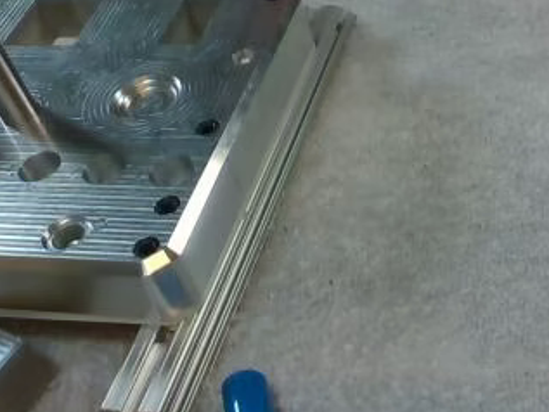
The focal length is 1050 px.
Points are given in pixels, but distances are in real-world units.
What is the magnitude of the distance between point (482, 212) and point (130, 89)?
0.550 feet

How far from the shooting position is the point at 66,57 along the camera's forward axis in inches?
20.48

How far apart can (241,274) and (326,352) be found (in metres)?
0.06

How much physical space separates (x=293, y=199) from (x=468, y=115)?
94 mm

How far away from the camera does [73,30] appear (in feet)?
1.87

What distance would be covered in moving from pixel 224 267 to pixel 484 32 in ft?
0.67

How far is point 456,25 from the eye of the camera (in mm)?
555

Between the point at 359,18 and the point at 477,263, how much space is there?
0.20 m

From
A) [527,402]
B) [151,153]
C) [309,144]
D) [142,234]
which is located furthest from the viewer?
[309,144]

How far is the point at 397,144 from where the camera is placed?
0.50 m

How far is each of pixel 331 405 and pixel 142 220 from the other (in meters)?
0.10

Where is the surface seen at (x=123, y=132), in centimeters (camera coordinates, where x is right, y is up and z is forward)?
(-6.4, 3.2, 46.6)

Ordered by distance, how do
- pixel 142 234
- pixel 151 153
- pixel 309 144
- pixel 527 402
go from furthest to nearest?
pixel 309 144 > pixel 151 153 > pixel 142 234 > pixel 527 402

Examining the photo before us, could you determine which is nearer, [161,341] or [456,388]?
[456,388]

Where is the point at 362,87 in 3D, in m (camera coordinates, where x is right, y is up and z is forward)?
(0.045, 0.061, 0.538)

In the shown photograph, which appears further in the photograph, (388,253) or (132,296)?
(388,253)

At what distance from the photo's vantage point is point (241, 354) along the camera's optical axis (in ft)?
1.43

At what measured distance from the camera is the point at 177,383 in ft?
1.34

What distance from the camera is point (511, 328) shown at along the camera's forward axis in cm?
40.5

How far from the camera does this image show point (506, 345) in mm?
400

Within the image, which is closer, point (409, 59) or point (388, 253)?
point (388, 253)

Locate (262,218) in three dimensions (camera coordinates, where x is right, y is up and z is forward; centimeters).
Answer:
(-0.5, -0.6, 47.5)

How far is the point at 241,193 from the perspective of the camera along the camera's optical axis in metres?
0.46
